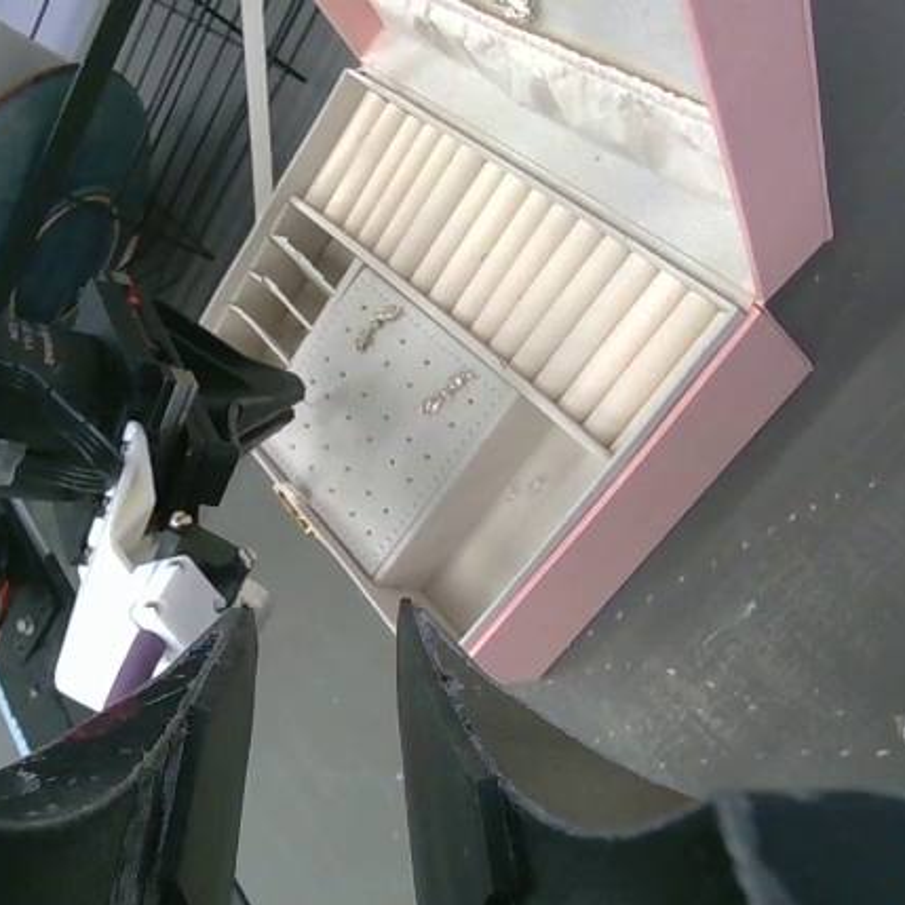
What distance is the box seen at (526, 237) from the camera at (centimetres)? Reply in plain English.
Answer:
32.5 cm or so.
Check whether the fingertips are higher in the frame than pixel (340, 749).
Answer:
Yes.
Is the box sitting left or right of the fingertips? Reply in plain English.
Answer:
I'm going with right.
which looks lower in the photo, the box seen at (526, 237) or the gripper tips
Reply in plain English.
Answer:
The gripper tips are lower in the photo.
